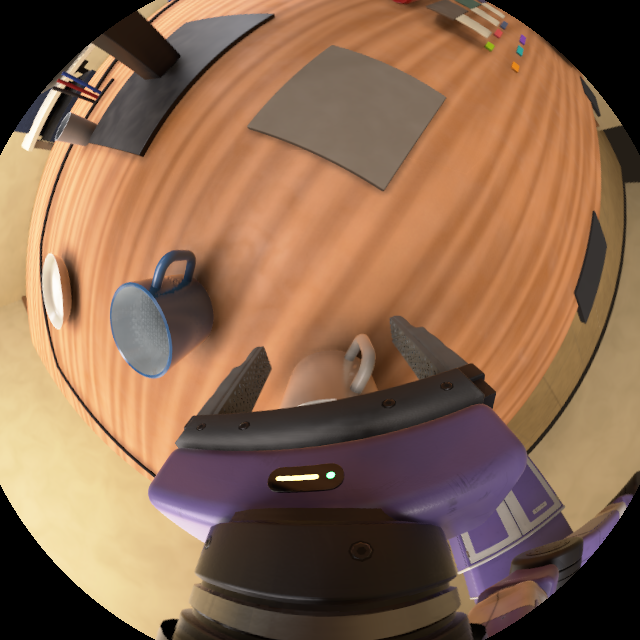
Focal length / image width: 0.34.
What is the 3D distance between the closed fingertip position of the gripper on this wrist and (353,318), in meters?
0.067

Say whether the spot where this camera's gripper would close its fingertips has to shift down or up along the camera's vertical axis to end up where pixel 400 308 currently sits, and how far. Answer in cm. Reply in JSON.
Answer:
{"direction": "up", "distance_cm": 3.4}

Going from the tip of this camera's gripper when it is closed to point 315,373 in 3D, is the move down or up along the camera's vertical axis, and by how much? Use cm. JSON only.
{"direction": "down", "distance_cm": 2.9}

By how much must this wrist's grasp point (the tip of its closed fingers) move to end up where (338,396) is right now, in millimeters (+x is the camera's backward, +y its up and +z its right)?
(27, -37, 7)

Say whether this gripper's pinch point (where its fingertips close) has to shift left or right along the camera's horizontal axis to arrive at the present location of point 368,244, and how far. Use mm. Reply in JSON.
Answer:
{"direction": "right", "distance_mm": 44}

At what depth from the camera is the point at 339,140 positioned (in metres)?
0.177

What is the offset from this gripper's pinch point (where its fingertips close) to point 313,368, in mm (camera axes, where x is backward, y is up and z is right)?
(-25, -26, -13)

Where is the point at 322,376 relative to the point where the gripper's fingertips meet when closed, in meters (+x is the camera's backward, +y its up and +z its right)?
(-0.005, -0.029, -0.005)

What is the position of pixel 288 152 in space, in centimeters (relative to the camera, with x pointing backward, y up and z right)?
(-18.9, 18.6, -3.5)

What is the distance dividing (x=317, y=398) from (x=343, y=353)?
9.0 centimetres

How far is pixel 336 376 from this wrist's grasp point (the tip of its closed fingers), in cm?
3.0

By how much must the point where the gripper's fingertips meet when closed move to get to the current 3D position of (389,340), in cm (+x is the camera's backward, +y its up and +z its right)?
(-6.1, -0.3, 7.5)

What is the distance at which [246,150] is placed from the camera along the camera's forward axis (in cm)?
18.8

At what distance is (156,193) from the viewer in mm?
200

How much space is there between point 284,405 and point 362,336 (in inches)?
3.68

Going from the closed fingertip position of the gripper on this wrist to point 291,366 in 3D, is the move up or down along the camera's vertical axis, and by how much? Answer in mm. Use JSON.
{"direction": "down", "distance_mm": 36}

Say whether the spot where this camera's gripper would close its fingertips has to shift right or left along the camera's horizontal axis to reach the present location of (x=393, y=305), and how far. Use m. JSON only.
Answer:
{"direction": "right", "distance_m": 0.076}

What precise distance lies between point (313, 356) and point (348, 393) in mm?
83

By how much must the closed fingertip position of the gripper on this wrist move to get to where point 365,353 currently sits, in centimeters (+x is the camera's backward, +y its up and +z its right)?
(1.6, -0.5, 2.9)

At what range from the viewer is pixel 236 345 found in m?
0.255
